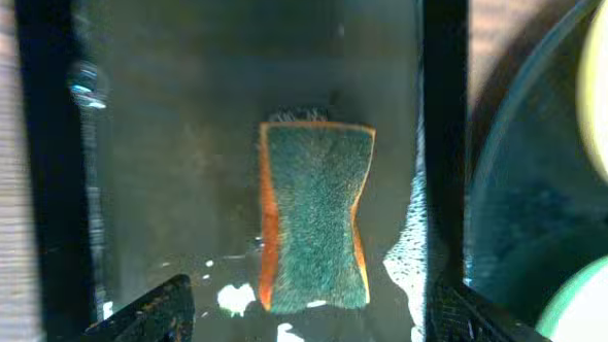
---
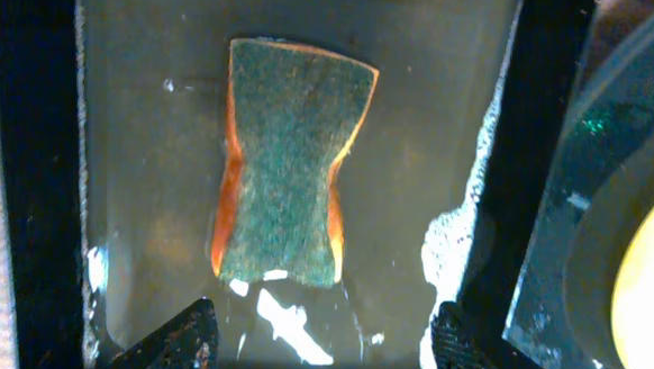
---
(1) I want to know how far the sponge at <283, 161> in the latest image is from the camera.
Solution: 13.1 cm
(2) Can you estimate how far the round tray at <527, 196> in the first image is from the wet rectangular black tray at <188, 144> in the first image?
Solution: 19.7 cm
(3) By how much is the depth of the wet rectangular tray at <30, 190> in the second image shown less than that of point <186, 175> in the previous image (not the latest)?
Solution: 5.4 cm
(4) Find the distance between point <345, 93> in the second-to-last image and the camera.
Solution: 18.1 cm
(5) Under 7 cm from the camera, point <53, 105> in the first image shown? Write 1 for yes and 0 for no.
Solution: 0
